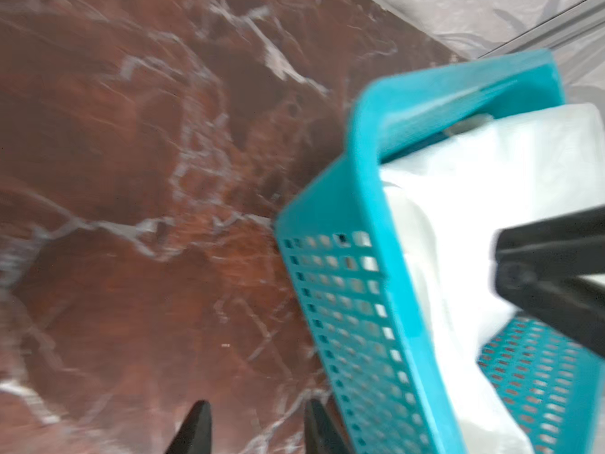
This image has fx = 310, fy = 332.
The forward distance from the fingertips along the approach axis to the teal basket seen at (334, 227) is 2.6 inches.
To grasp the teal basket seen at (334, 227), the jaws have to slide right.
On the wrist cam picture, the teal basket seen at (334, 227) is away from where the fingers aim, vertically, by 1.2 inches up.
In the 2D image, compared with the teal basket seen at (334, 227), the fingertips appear lower.
